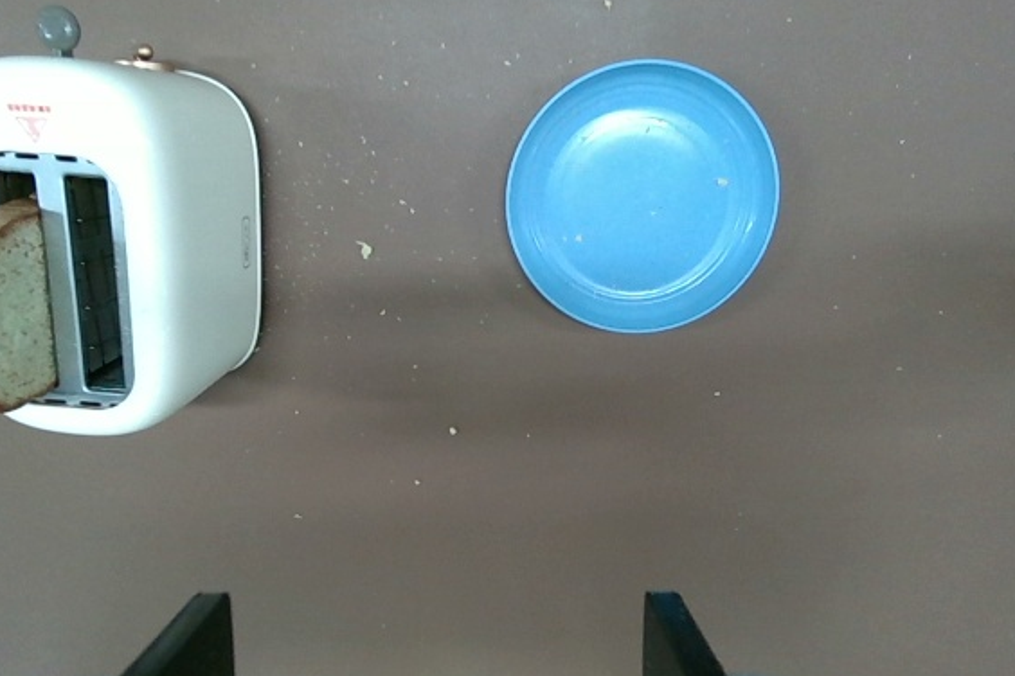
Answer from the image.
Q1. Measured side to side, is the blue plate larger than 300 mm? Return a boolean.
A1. false

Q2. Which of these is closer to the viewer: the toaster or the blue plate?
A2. the toaster

